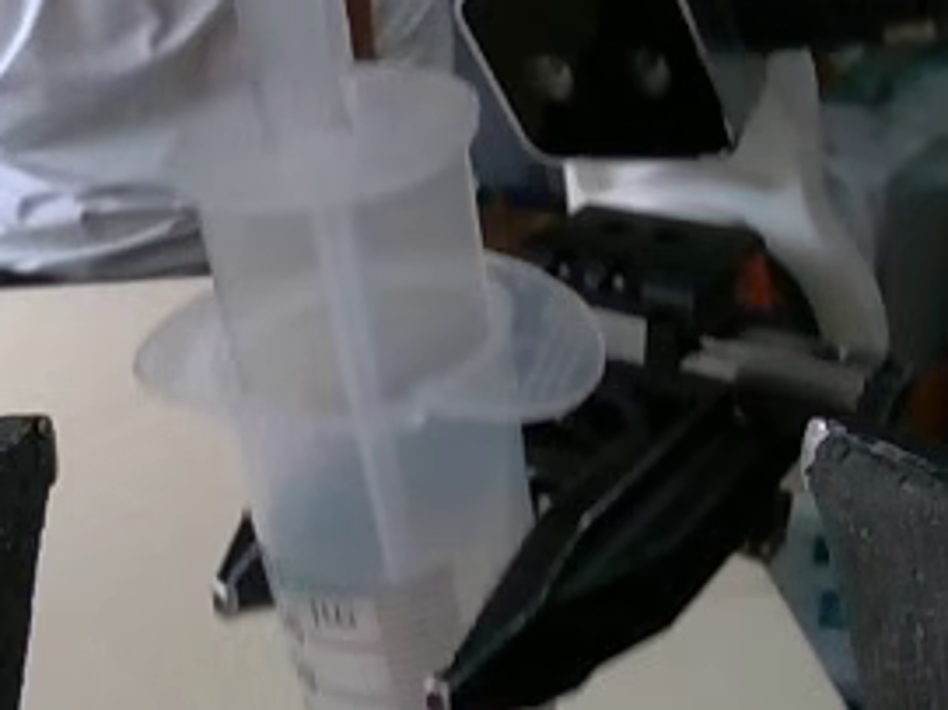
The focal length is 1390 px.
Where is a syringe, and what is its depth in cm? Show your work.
Pixel: (379, 361)
Opposite edges: (252, 510), (601, 366)
Size in pixels = sqrt((601 - 252)^2 + (510 - 366)^2) = 378 px
True size: about 5.0 cm
Distance from the camera = focal length * true size / size in pixels = 1390 * 5.0 / 378 = 18.4 cm
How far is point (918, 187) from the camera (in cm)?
28.6
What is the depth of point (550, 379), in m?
0.178
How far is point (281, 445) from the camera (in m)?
0.182
